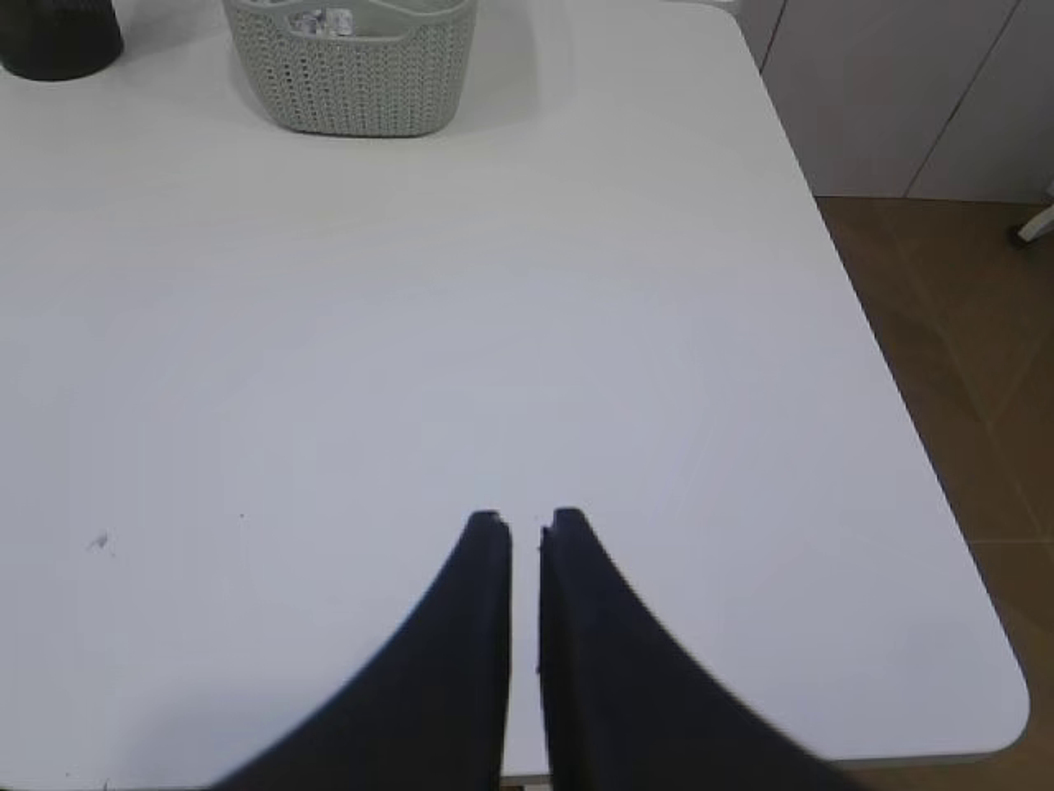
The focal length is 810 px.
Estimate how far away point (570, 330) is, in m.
0.45
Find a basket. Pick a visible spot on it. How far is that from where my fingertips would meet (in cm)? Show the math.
Where the fingertips would meet: pixel (522, 534), depth ~ 12.1 cm
Basket: pixel (354, 74), depth ~ 48.6 cm
Ahead = object depth - fingertip depth = 48.6 - 12.1 = 36.5 cm
Right of the fingertips ~ -10.4 cm
Down from the fingertips ~ -19.9 cm
Distance = sqrt(ahead**2 + right**2 + down**2) = sqrt(36.5**2 + (-10.4)**2 + (-19.9)**2) = 42.9 cm
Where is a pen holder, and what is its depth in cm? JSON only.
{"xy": [58, 42], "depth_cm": 52.6}
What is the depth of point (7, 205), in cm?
46.2
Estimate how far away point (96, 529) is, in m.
0.35
